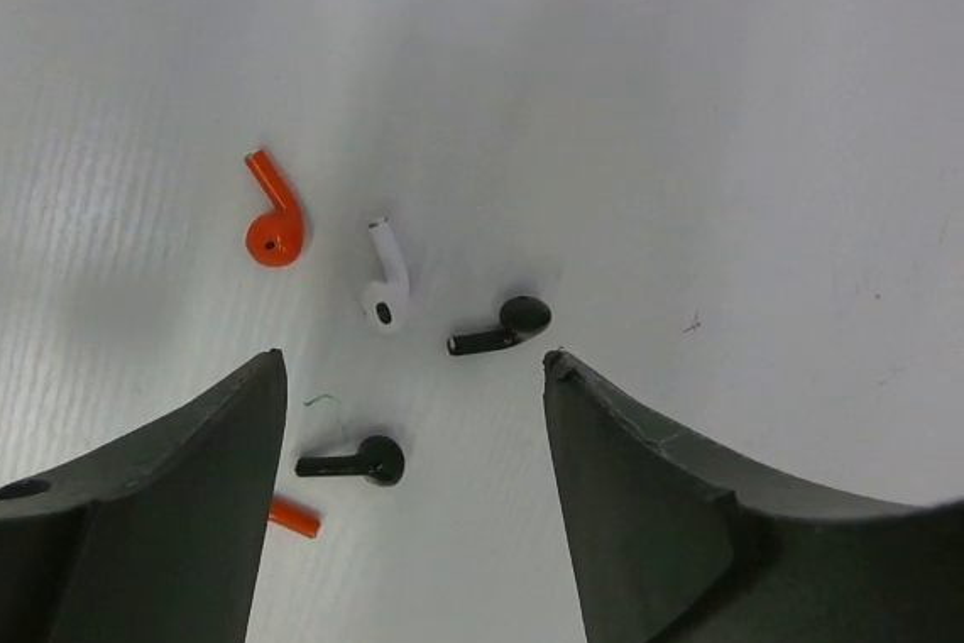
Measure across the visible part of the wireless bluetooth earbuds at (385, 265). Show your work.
Real span ≈ 3.4 cm
Opposite edges: (385, 219), (385, 332)
Apparent span = 332 − 219 = 113 px
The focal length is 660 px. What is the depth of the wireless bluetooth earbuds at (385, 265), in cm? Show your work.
Distance = focal length × real span ÷ apparent span = 660 × 3.4 ÷ 113 = 19.9 cm
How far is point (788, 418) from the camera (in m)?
0.234
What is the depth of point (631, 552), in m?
0.089
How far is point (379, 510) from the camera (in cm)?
21.1
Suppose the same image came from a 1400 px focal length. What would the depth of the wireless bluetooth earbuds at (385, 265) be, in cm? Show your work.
Distance = focal length × real span ÷ apparent span = 1400 × 3.4 ÷ 113 = 42.1 cm
